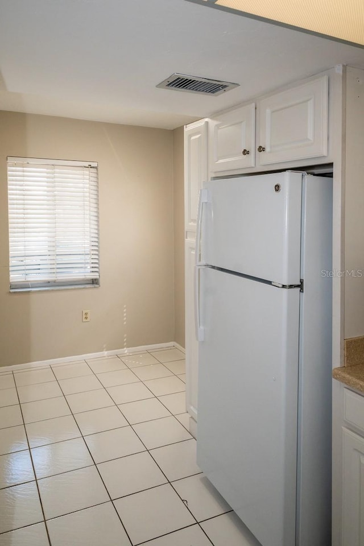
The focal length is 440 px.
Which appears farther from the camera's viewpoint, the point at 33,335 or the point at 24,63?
the point at 33,335

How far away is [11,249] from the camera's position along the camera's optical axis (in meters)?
4.12

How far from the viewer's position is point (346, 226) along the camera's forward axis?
1.72 meters

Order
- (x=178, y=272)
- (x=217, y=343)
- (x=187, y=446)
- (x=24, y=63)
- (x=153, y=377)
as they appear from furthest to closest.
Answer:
1. (x=178, y=272)
2. (x=153, y=377)
3. (x=187, y=446)
4. (x=217, y=343)
5. (x=24, y=63)

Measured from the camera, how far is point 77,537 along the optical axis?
2.04 m

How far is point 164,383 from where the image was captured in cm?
390

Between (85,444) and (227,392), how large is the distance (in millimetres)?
1218

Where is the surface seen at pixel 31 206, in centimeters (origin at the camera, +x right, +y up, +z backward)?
(-143, 63, -417)

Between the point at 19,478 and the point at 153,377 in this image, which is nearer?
the point at 19,478

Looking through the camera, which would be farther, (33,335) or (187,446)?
(33,335)

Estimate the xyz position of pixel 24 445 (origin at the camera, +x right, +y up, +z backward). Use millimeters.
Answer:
(-1013, -1112, -2830)

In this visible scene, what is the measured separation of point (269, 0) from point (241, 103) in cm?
106

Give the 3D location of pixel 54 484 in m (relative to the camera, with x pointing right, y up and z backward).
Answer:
(-0.71, -1.17, -2.44)

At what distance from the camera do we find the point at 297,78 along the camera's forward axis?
6.20 ft

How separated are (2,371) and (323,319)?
3.34m

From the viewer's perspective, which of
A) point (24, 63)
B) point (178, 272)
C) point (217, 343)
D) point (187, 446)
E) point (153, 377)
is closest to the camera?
point (24, 63)

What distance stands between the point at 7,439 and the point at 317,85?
2.76 metres

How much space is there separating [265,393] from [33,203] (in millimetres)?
3143

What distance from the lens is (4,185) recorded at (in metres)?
4.03

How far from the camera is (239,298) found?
2010mm

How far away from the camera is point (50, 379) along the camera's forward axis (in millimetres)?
3969

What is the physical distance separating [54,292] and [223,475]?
8.82 feet

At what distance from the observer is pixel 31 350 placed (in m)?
4.26
